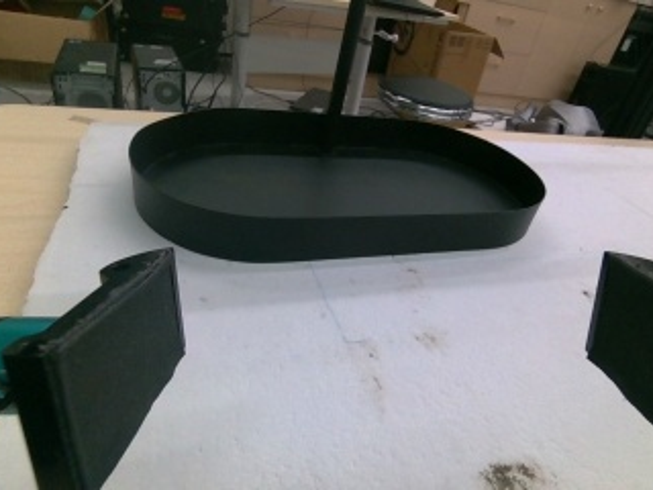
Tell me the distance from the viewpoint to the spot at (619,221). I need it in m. 0.404
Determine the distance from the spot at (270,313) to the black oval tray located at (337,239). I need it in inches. 2.4
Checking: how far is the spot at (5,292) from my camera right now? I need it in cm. 22.9
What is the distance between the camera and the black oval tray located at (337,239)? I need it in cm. 25.8
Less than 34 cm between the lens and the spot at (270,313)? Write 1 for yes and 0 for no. 1
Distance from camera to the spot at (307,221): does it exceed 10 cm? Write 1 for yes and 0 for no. 1
